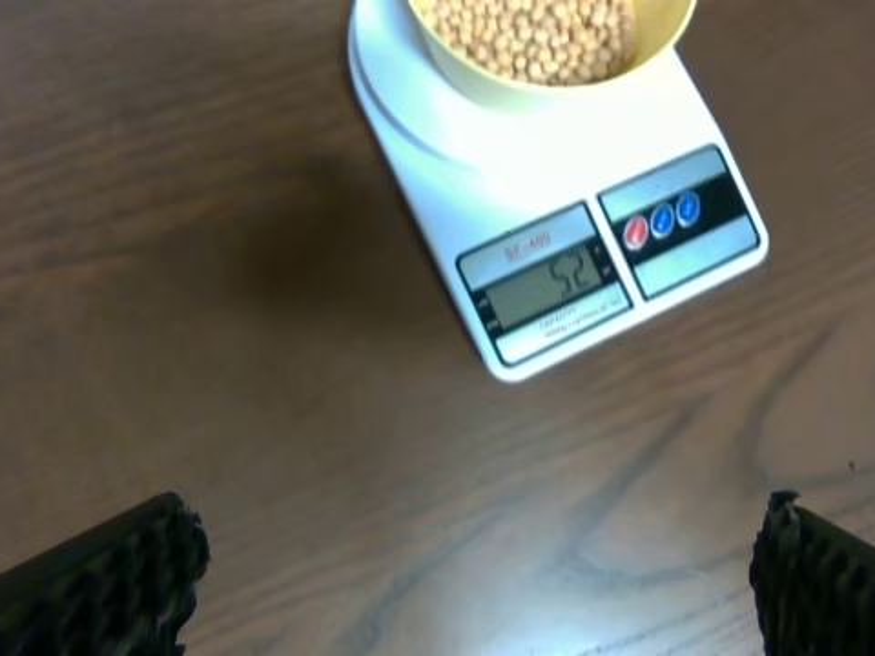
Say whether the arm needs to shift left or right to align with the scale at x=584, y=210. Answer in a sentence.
I'm going with right.
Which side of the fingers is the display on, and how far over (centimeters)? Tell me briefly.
Roughly 3.3 centimeters right for the display.
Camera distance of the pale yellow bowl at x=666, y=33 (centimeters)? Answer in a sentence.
That's 23.2 centimeters.
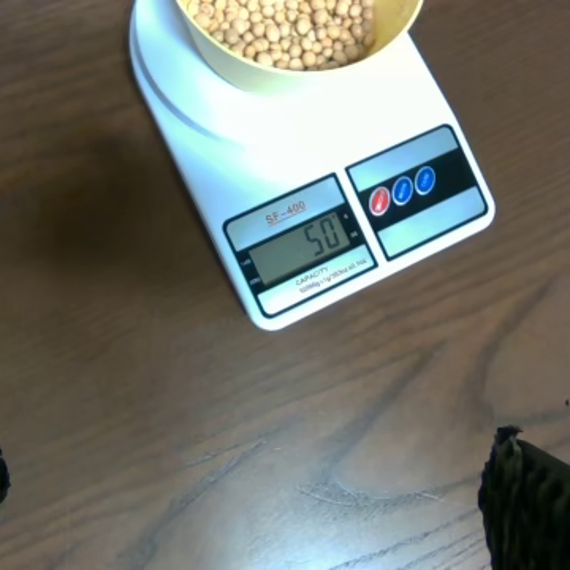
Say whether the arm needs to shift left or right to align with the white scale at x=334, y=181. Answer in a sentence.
I'm going with right.
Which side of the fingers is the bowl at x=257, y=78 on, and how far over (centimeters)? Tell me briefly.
Roughly 0.4 centimeters right for the bowl.
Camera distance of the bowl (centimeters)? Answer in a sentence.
That's 22.7 centimeters.
